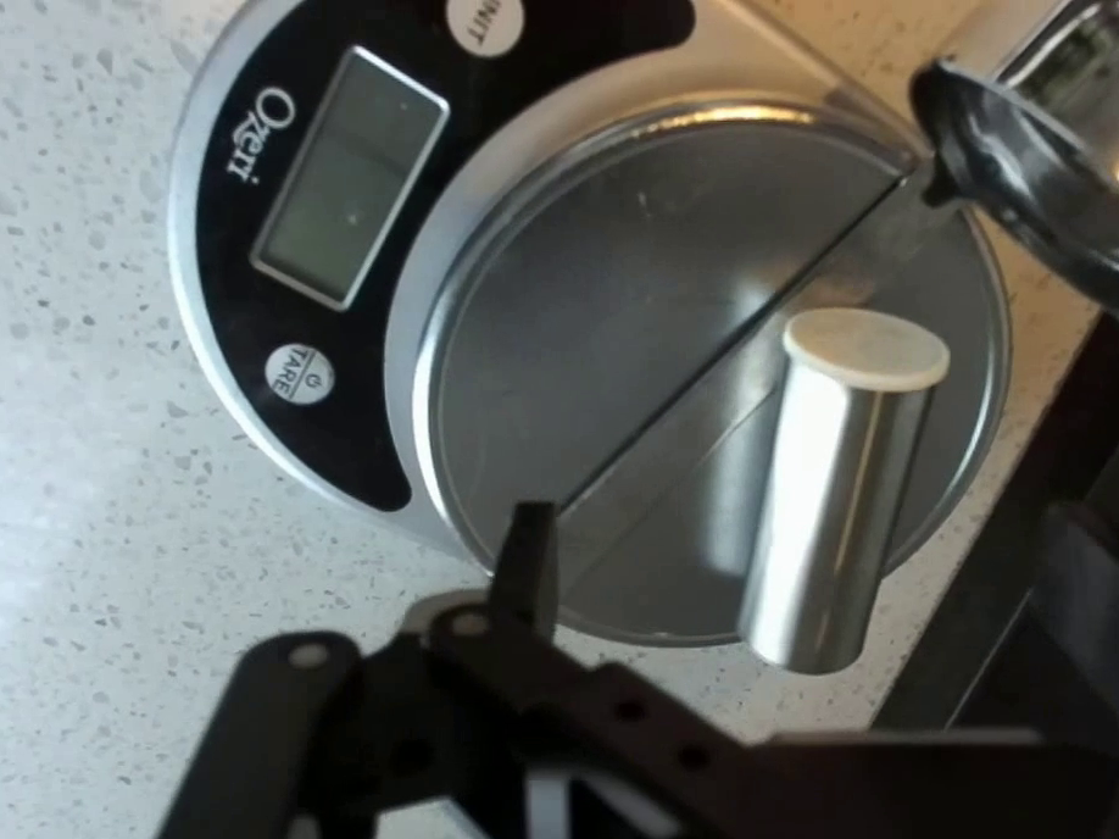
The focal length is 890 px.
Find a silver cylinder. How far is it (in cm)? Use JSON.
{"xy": [866, 357], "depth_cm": 18.3}
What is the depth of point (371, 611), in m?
0.273
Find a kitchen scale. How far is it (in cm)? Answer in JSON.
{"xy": [524, 199], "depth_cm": 18.5}
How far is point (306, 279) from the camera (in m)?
0.202
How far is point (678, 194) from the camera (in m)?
0.187
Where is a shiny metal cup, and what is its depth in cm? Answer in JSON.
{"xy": [1114, 135], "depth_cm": 12.8}
